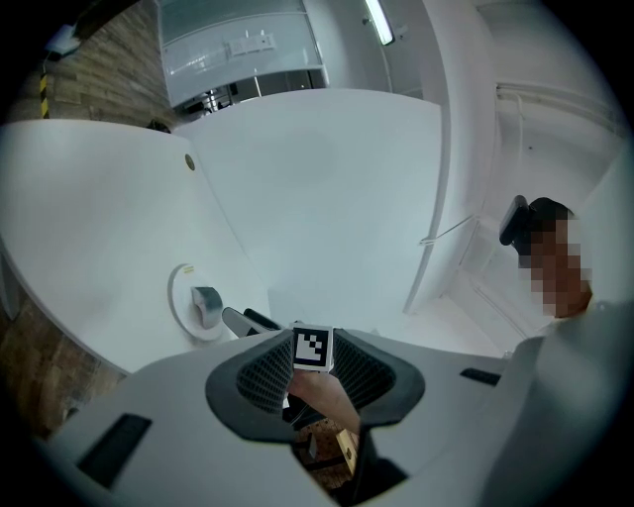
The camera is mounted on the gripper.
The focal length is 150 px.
Roughly how far is the spot at pixel x=204, y=210 from the spot at pixel x=325, y=353 in the actual scene, in inches? A rough figure will do. Reply in plain English. Answer: The spot at pixel x=325, y=353 lies at a distance from the spot at pixel x=204, y=210 of about 21 inches.
Roughly how far is the spot at pixel x=232, y=152 from the spot at pixel x=266, y=300 in the actual scene, in inches? A rough figure will do. Reply in plain English. Answer: The spot at pixel x=266, y=300 lies at a distance from the spot at pixel x=232, y=152 of about 28 inches.
Roughly how far is the spot at pixel x=185, y=300 from the spot at pixel x=284, y=314 in the actual scene, in inches? A rough figure will do. Reply in plain English. Answer: The spot at pixel x=284, y=314 lies at a distance from the spot at pixel x=185, y=300 of about 36 inches.
depth of the spot at pixel x=284, y=314
Measure in inches. A rough figure will do. Reply in plain English. Answer: By my estimate, the spot at pixel x=284, y=314 is 41 inches from the camera.
What is the distance between the camera and the spot at pixel x=290, y=283, in inches? A rough figure will do. Reply in plain English. Answer: The spot at pixel x=290, y=283 is at a depth of 36 inches.
